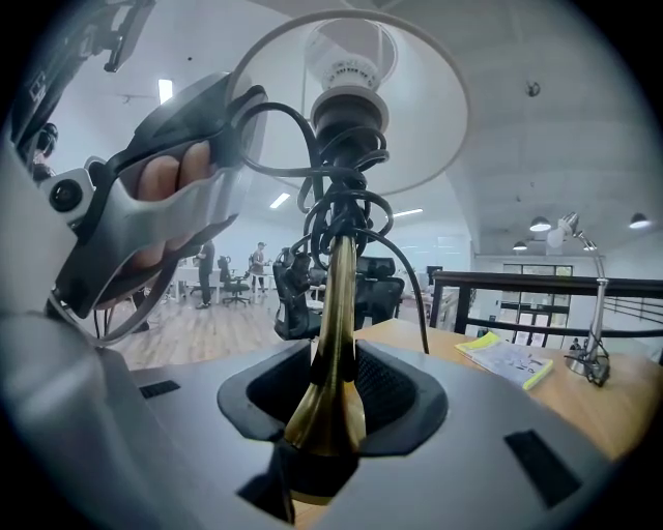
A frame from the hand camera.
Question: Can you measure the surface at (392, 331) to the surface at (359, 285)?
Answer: 69.4cm

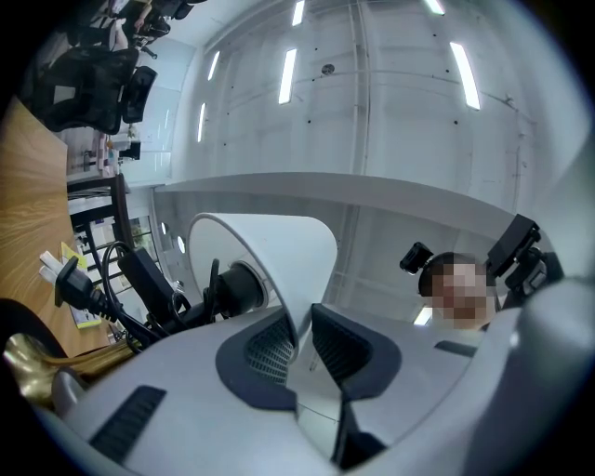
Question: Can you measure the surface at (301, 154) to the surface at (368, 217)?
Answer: 176.8cm

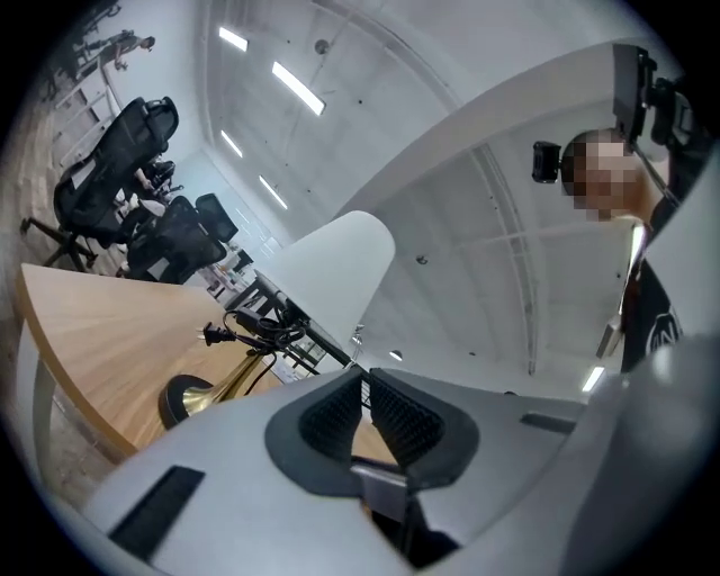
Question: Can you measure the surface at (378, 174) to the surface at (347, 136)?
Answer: 218.8cm

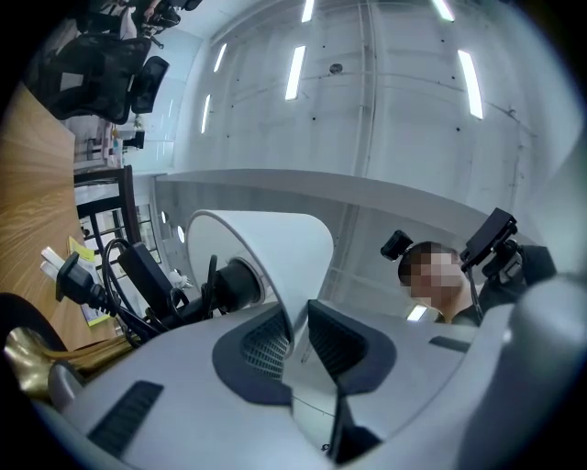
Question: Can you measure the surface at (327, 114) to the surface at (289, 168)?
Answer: 134.3cm

